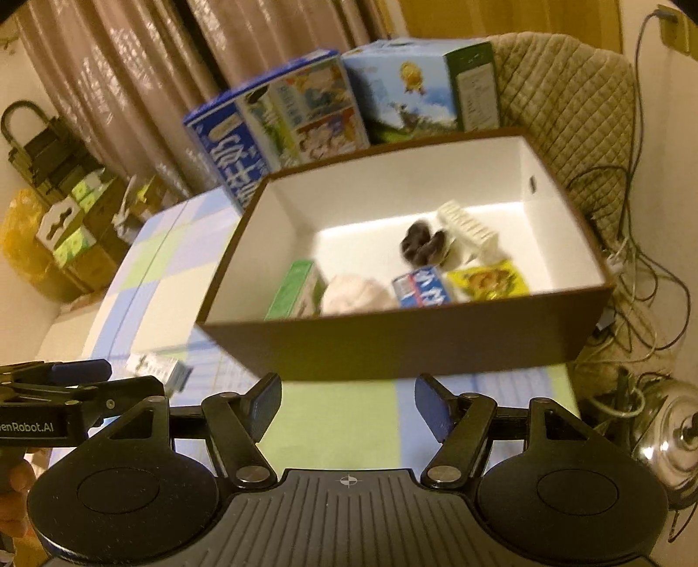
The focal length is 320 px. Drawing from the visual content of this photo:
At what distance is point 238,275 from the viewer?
33.8 cm

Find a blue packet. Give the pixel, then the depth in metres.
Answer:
(419, 289), 0.324 metres

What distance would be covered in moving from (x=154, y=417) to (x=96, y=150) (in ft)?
7.442

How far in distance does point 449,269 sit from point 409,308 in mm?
178

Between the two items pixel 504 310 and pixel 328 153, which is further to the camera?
pixel 328 153

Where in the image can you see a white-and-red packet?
(159, 366)

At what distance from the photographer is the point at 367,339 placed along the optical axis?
0.246 metres

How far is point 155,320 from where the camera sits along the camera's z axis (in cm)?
49.2

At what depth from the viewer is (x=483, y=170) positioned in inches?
14.40

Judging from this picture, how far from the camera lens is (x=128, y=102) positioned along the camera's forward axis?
1.196m

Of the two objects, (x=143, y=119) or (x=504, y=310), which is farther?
(x=143, y=119)

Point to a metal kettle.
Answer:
[672,431]

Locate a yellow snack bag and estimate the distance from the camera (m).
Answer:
(488, 279), 0.323 m

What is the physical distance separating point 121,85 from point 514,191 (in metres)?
1.858

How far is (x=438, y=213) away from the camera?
36.9 cm

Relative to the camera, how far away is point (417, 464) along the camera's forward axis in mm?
253

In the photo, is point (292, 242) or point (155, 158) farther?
point (155, 158)

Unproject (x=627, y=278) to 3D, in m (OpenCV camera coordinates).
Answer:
(0.687, -0.057, 0.584)

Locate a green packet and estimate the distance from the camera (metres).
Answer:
(291, 289), 0.345 metres

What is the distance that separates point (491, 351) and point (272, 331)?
17.8 centimetres

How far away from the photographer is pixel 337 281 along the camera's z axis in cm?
34.1

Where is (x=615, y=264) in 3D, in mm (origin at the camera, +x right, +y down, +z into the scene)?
(505, -72, 463)

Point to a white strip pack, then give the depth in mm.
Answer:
[469,224], 342 mm
